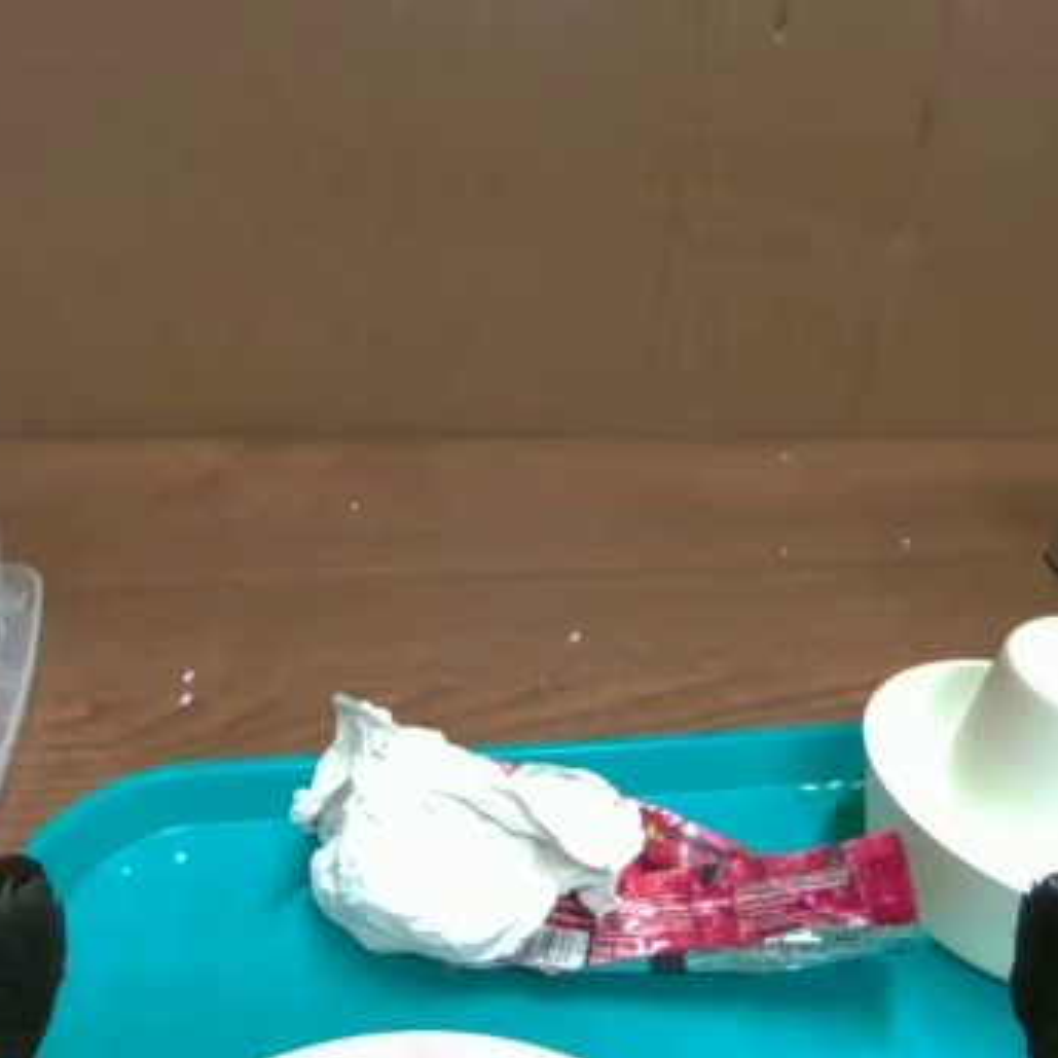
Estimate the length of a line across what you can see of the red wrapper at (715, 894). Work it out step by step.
Actual size ≈ 3.9 cm
Edge pixels: (715, 834), (715, 970)
Apparent size = 970 - 834 = 136 px
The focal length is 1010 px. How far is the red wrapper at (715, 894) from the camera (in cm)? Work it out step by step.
Depth = focal length × actual size / apparent size = 1010 × 3.9 / 136 = 29.0 cm
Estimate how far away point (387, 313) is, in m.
0.577
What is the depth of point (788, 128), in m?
0.559
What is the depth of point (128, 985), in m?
0.272
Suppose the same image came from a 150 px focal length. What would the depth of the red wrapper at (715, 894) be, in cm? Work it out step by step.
Depth = focal length × actual size / apparent size = 150 × 3.9 / 136 = 4.3 cm
